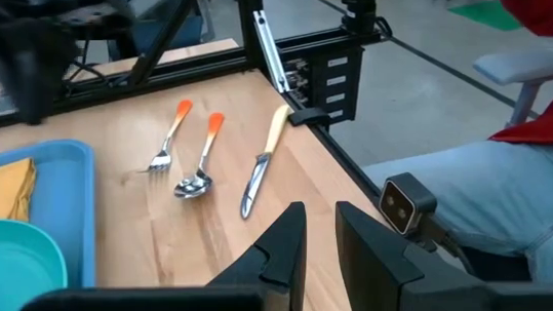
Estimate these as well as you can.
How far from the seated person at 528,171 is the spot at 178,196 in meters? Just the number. 0.60
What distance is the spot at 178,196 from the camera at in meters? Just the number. 0.37
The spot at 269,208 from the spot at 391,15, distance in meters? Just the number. 3.24
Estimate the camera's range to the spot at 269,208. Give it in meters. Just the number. 0.36
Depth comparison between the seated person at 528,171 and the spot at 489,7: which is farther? spot at 489,7
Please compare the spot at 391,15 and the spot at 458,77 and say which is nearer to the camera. spot at 458,77
